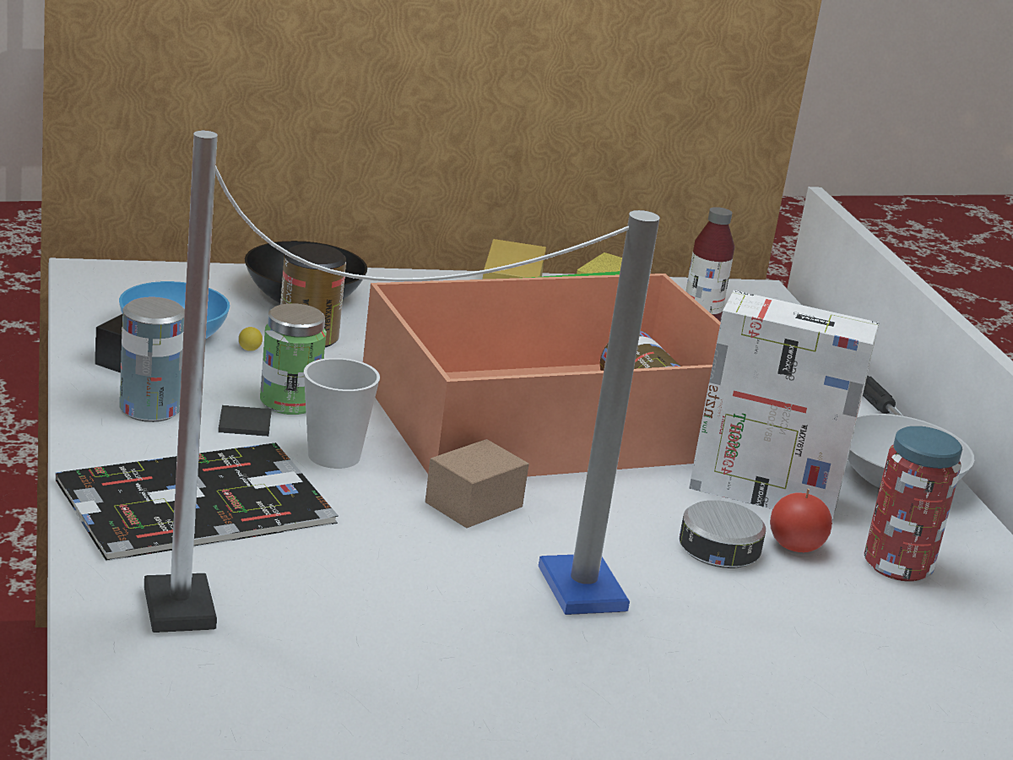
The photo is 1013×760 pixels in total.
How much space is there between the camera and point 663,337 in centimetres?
218.3

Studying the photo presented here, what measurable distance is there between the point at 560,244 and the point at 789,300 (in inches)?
13.10

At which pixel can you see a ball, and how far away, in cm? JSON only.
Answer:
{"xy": [250, 339], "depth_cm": 209.6}

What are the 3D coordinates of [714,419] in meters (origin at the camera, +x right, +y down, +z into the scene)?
(0.222, 0.042, 1.895)

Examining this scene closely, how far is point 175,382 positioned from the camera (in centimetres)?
191.2

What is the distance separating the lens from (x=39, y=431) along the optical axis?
247.5 centimetres

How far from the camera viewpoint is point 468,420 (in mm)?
1853

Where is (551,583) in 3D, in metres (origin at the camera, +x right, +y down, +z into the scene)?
(0.043, 0.196, 1.705)

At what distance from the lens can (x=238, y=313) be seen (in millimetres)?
2208

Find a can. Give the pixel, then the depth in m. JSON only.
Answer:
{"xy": [722, 534], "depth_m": 1.780}

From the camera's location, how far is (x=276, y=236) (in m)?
2.427

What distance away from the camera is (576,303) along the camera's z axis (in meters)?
2.147

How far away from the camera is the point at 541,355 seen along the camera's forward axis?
2161mm

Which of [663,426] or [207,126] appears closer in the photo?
[663,426]

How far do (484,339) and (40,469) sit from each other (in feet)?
2.480

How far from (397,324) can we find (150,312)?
268 mm

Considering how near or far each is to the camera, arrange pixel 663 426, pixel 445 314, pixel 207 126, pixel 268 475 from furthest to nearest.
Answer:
1. pixel 207 126
2. pixel 445 314
3. pixel 663 426
4. pixel 268 475

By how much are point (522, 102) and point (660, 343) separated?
43.8 cm

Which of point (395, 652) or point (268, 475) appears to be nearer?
point (395, 652)
